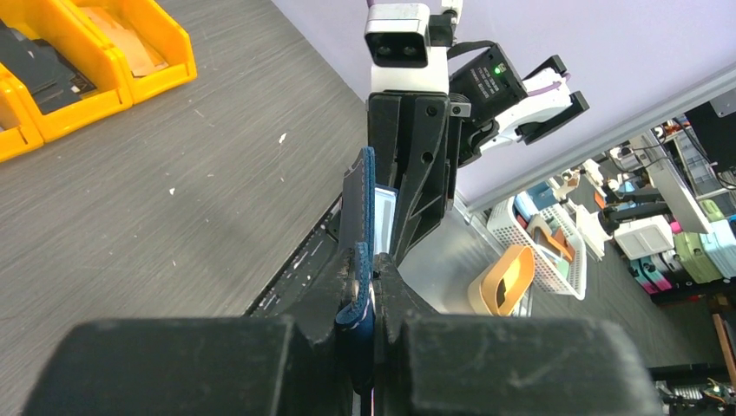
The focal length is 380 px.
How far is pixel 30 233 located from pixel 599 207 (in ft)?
5.225

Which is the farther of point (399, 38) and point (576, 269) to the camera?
point (576, 269)

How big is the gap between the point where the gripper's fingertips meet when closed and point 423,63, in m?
0.175

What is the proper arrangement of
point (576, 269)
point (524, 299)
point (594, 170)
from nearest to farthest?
point (524, 299)
point (576, 269)
point (594, 170)

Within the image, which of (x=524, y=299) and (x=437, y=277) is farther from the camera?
(x=524, y=299)

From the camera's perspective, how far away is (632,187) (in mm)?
1244

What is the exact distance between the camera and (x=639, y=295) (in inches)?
166.39

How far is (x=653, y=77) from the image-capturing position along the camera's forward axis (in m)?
0.678

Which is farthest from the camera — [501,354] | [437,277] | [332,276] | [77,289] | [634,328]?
[634,328]

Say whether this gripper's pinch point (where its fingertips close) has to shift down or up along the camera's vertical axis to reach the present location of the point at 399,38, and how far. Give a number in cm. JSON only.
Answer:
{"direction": "up", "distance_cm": 13.2}

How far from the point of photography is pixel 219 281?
1.704ft

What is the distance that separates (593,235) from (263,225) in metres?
1.226

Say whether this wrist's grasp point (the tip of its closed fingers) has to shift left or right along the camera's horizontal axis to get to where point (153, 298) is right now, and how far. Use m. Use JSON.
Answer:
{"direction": "left", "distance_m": 0.263}

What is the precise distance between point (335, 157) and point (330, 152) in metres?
0.014

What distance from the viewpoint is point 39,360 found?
37.4cm

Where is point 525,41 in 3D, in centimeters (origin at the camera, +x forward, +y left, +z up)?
(72.1, -30.5, 32.8)

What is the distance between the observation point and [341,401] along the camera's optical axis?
0.216 ft

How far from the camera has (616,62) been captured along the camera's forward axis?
0.686 m

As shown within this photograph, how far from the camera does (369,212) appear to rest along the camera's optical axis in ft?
0.460

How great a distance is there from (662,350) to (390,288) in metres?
5.220

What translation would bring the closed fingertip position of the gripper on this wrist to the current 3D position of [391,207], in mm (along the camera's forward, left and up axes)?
(101, -18, 20)

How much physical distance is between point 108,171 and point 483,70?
1.553 ft

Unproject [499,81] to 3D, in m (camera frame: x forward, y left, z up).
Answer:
(0.324, -0.114, 0.112)

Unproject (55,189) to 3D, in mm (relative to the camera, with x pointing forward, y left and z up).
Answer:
(441, 372, 25)

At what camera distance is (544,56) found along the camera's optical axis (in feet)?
2.377

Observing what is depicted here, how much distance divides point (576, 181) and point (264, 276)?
3.730ft

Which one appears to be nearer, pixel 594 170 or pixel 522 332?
pixel 522 332
